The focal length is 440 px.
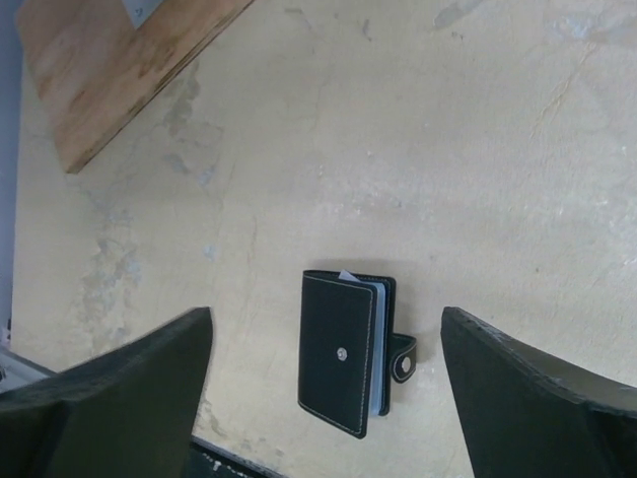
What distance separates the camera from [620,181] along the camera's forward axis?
0.823 ft

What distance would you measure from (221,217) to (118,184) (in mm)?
149

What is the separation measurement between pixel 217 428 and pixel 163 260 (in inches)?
6.68

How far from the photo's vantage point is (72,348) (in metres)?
0.522

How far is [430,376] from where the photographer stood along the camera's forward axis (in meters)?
0.309

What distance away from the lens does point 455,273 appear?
0.299 meters

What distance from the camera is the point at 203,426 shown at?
420mm

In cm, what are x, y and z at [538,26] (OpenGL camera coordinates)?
(13.8, 13.3, -27.2)

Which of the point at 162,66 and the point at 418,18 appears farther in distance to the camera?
the point at 162,66

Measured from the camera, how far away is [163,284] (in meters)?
0.442

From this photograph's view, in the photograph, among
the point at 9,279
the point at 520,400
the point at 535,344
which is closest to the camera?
the point at 520,400

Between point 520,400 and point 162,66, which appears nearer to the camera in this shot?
point 520,400

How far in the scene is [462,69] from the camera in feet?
0.971

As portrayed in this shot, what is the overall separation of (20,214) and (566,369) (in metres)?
0.650

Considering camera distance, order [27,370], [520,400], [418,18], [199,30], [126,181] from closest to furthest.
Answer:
[520,400], [418,18], [199,30], [126,181], [27,370]

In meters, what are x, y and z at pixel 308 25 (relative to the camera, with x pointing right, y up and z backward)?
(-0.007, 0.171, -0.355)

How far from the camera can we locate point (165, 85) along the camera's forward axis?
43.5cm

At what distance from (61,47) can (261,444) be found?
47.3 cm

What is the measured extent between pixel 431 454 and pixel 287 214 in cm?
21.2

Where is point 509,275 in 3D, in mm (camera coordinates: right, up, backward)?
(125, -24, -282)

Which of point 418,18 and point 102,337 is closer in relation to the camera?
point 418,18

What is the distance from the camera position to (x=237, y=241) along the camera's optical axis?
0.394 m

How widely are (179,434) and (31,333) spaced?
561mm
